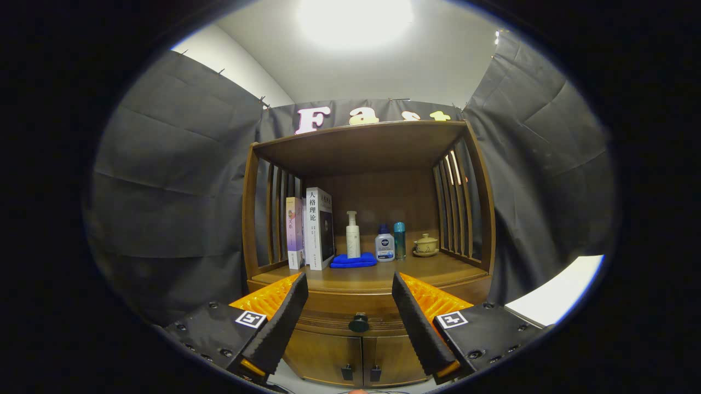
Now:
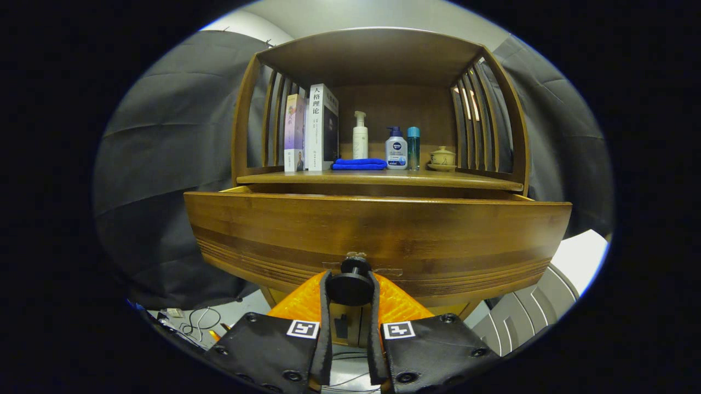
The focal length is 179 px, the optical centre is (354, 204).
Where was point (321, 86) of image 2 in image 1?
[316, 190]
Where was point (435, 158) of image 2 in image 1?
[419, 247]
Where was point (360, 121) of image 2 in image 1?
[352, 220]
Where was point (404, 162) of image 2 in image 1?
[392, 255]
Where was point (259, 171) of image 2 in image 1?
[268, 268]
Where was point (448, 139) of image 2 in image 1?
[431, 221]
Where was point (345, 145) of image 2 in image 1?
[339, 238]
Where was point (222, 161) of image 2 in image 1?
[224, 238]
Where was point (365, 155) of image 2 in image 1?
[357, 252]
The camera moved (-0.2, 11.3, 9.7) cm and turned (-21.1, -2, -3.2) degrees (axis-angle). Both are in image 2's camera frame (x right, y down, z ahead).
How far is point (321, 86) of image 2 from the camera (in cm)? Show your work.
Same point in image 1: (316, 190)
Lens distortion: too large to triangulate
Depth by eye ≈ 35.4 cm
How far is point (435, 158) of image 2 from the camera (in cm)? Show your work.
Same point in image 1: (419, 247)
Lens distortion: too large to triangulate
Depth by eye ≈ 46.6 cm
